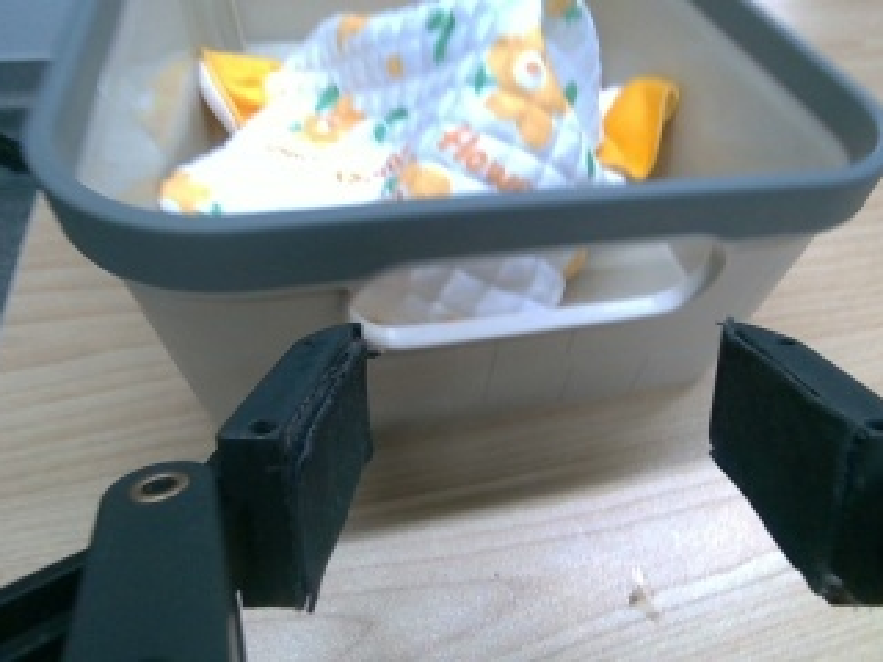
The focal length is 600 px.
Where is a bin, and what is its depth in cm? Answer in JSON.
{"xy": [779, 150], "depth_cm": 18.0}
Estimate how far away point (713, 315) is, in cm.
16.3
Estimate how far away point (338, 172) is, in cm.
18.1
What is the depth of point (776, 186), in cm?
12.4
